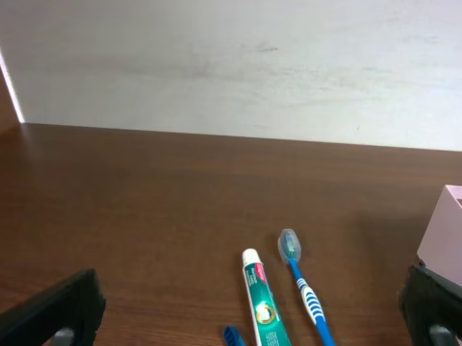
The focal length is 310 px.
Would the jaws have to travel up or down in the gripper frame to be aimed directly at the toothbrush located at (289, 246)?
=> Down.
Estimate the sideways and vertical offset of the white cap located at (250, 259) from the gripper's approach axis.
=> 0.3 cm left, 13.9 cm down.
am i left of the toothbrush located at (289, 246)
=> Yes.
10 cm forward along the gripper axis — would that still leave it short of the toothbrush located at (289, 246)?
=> Yes.
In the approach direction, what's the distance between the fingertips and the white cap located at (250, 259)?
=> Approximately 16.9 cm.
